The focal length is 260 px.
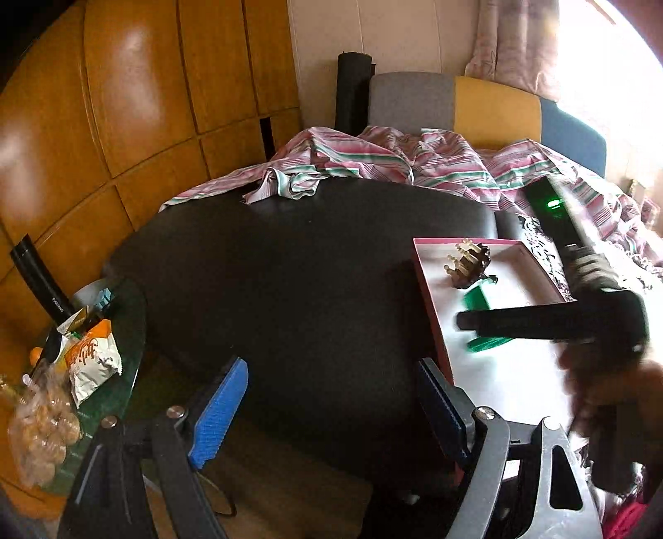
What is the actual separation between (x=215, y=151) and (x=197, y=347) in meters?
0.912

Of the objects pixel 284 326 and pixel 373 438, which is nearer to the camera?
pixel 373 438

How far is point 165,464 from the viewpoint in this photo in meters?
0.044

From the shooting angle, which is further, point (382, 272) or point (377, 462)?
point (382, 272)

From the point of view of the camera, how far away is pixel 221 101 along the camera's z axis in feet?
2.529

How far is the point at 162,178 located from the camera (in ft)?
2.243

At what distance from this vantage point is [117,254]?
1.607 ft

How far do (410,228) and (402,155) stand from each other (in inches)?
18.15

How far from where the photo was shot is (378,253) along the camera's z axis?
0.370 metres

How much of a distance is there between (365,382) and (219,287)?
0.245 m

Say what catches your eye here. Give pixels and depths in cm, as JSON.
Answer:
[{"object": "table", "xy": [290, 270], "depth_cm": 36.0}]

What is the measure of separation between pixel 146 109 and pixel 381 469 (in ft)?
3.378

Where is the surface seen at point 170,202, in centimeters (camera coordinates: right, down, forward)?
(-50.1, -27.5, 65.5)

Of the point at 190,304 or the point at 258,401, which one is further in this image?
the point at 190,304

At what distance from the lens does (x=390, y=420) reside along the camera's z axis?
0.198m

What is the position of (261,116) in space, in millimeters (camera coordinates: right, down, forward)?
(-331, -851, 1004)

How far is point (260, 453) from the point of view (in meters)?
0.186

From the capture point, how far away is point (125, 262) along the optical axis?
0.451 meters
